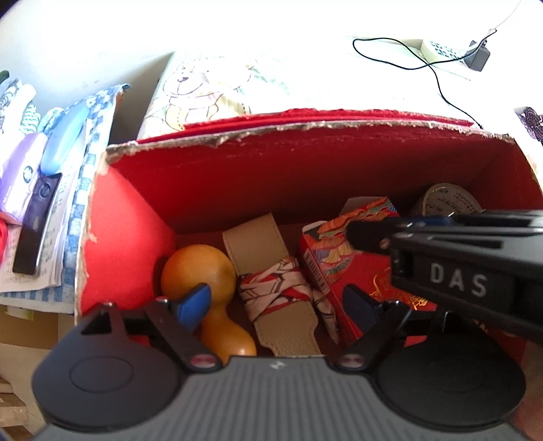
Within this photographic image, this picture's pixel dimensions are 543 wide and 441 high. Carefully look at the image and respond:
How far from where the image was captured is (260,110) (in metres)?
0.300

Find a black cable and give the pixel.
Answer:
[410,65]

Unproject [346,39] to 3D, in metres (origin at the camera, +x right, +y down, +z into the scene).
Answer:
(0.139, -0.380, 0.403)

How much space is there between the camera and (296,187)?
17.2 centimetres

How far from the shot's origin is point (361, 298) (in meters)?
0.110

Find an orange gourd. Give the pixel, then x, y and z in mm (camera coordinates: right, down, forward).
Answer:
(199,271), at (-52, 31, 160)

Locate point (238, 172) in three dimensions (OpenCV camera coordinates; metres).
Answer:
(-0.024, -0.031, 0.148)

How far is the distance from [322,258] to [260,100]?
23.8 centimetres

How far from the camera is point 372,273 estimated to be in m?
0.168

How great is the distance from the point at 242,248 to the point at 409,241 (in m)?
0.140

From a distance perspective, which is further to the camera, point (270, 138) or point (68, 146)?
point (68, 146)

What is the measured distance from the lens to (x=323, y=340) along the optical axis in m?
0.178

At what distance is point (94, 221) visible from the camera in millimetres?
99

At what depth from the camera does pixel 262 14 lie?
35.7 cm

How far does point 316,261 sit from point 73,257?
0.286 meters

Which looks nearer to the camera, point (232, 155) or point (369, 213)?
point (232, 155)

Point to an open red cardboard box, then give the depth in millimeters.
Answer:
(129, 237), 134 millimeters

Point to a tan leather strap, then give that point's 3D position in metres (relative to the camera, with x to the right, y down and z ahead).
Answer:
(257, 244), at (-0.015, 0.015, 0.190)

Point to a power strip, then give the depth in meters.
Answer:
(441, 51), 0.371 meters

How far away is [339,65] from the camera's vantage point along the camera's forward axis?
355 millimetres

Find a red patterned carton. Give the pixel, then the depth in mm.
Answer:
(343, 267), 171 mm

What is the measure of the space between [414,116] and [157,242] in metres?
0.197

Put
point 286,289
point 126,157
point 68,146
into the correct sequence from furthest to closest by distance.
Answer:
point 68,146 > point 286,289 > point 126,157
